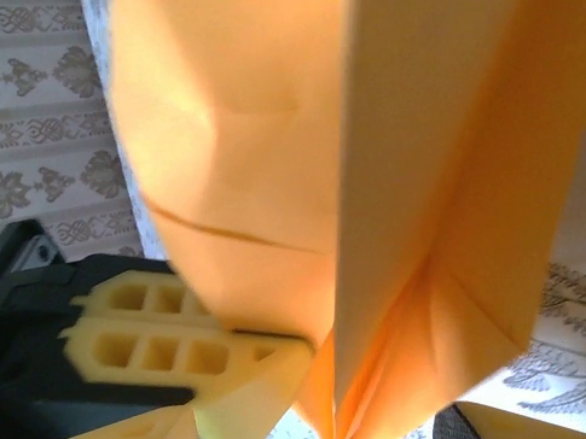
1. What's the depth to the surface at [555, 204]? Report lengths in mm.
85 millimeters.
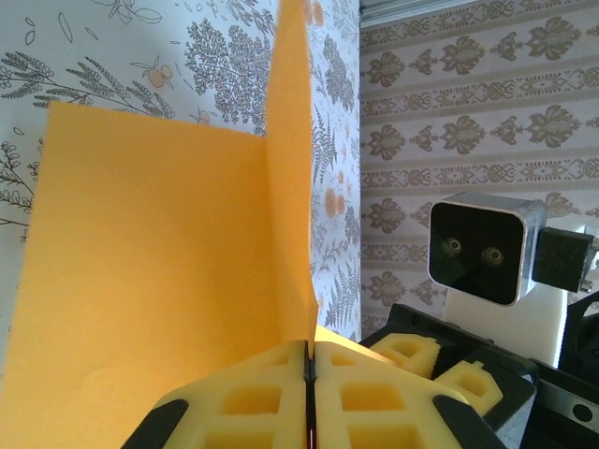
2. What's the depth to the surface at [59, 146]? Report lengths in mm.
164 millimeters.
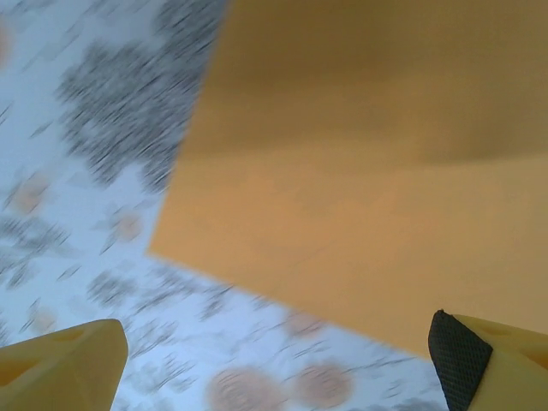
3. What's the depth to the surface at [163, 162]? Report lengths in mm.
144 millimeters.
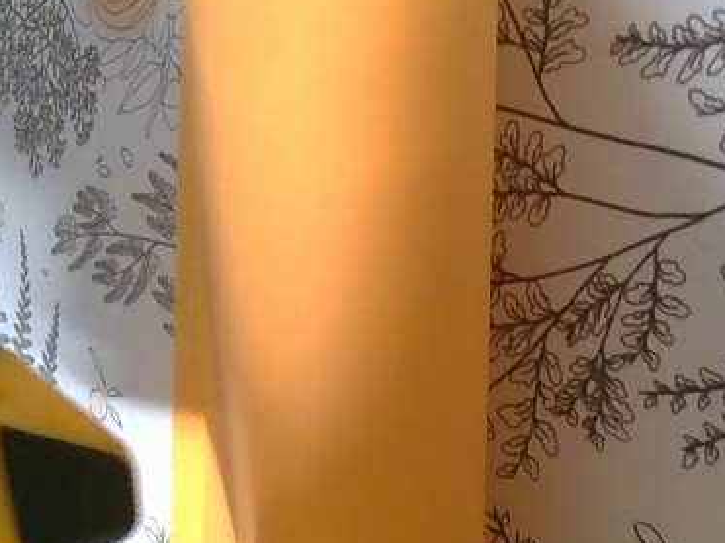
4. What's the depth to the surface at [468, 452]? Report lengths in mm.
91 millimeters.
